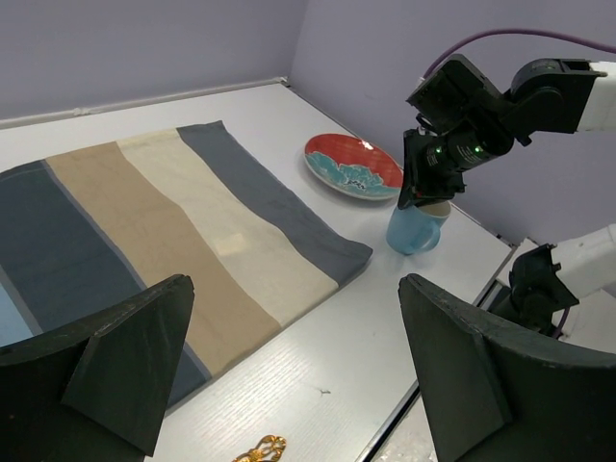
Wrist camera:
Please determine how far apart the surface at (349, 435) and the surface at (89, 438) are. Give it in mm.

Close to 388 mm.

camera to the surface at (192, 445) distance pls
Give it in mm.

It's about 362 mm away.

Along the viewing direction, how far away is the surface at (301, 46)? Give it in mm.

That's 980 mm.

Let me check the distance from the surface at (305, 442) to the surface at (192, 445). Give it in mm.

~116 mm

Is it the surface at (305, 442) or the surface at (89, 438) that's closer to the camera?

The surface at (89, 438) is nearer.

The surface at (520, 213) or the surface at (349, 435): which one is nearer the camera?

Looks like the surface at (349, 435).

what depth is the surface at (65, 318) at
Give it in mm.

Close to 399 mm.

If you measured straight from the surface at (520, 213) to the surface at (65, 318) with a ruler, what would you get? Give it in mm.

About 814 mm apart.

